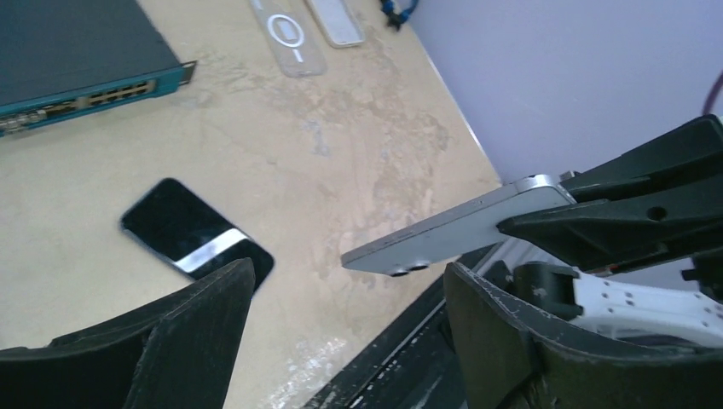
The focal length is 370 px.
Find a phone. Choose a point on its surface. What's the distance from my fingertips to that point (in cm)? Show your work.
Where the fingertips would meet: pixel (347, 267), depth ≈ 14.8 cm
Phone: pixel (176, 226), depth ≈ 36.4 cm
Ahead = object depth - fingertip depth = 36.4 - 14.8 = 21.6 cm
Right of the fingertips ≈ -18.2 cm
Down from the fingertips ≈ -0.6 cm
Straight-line distance = sqrt(ahead^2 + right^2 + down^2) = sqrt(21.6^2 + (-18.2)^2 + (-0.6)^2) = 28.3 cm
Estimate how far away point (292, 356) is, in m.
0.396
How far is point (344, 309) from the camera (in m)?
0.449
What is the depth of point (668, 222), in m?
0.192
